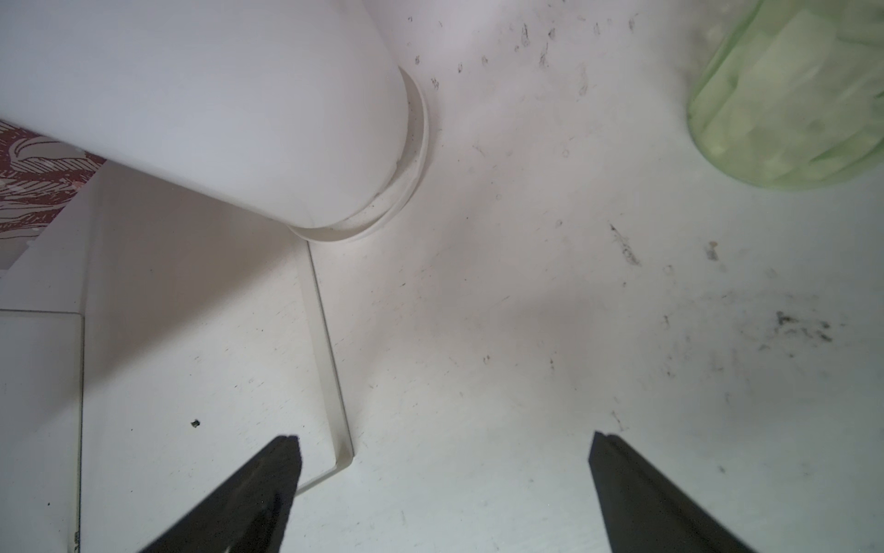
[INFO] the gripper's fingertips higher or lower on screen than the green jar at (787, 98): lower
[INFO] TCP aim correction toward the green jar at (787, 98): 4.4 inches to the right / 3.6 inches up
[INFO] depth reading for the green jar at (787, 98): 4.0 inches
